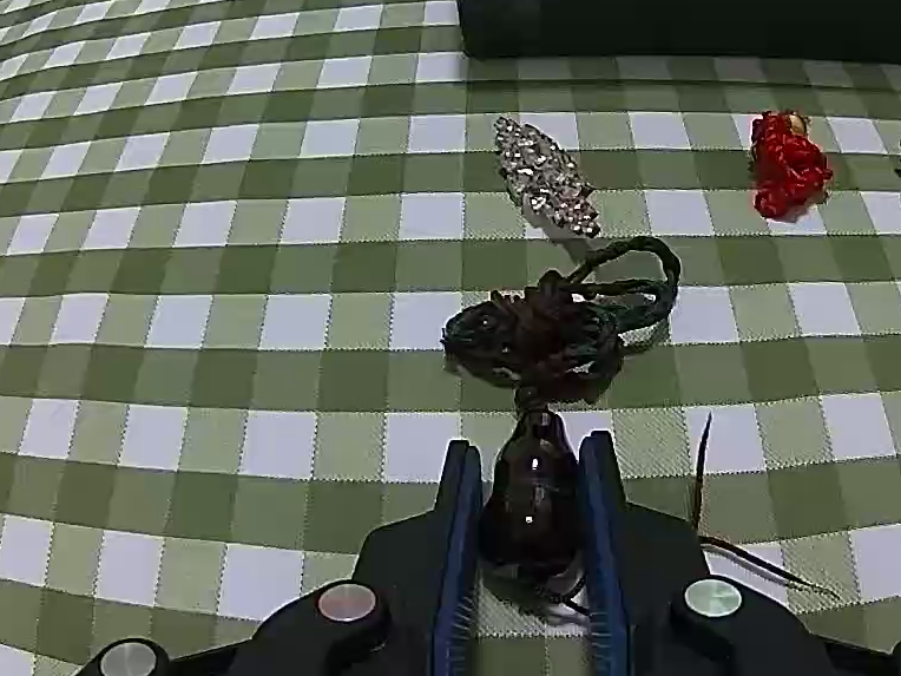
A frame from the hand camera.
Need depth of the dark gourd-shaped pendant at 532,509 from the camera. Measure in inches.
4.4 inches

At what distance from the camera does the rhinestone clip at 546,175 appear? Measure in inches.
6.5 inches

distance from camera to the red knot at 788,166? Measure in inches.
6.5 inches

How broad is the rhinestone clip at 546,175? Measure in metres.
0.017 metres

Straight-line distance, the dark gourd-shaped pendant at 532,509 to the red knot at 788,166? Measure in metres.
0.104 metres

